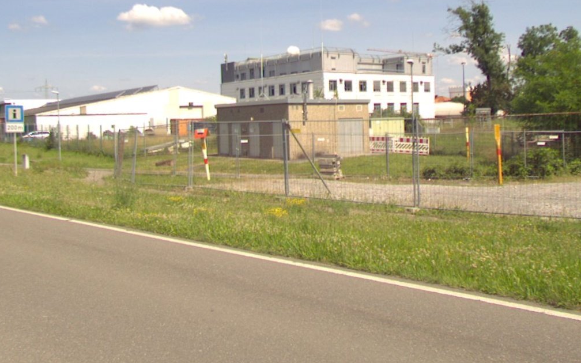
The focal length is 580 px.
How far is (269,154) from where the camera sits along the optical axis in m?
33.3

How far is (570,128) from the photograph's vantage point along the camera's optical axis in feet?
76.1

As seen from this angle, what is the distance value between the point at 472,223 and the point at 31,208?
8277mm

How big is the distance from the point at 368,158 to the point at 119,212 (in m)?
23.0

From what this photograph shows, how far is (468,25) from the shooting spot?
257 ft

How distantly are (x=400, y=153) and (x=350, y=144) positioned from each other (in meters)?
3.01

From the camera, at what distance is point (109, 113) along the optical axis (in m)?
77.4

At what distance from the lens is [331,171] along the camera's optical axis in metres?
24.2

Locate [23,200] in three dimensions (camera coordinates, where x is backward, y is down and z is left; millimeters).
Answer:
(-11946, 361, 5525)

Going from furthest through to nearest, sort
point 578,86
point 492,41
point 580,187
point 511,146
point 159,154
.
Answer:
point 492,41, point 159,154, point 511,146, point 578,86, point 580,187

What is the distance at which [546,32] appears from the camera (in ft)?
251

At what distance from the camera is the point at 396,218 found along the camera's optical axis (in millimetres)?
9921

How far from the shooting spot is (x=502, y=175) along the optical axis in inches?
925

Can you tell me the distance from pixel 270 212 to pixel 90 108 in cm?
7082

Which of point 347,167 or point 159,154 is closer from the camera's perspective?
point 347,167

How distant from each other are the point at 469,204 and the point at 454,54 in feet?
231

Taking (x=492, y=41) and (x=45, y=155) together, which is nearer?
(x=45, y=155)

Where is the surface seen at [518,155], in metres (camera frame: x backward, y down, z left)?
(-25.26, -1.14, -9.97)

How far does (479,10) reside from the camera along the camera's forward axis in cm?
7470

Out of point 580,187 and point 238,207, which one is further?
point 580,187

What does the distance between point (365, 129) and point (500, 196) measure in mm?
21528

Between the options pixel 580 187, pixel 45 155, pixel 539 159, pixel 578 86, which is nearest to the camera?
pixel 580 187

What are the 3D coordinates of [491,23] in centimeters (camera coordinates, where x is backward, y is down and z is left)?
(-7427, -2012, -2650)
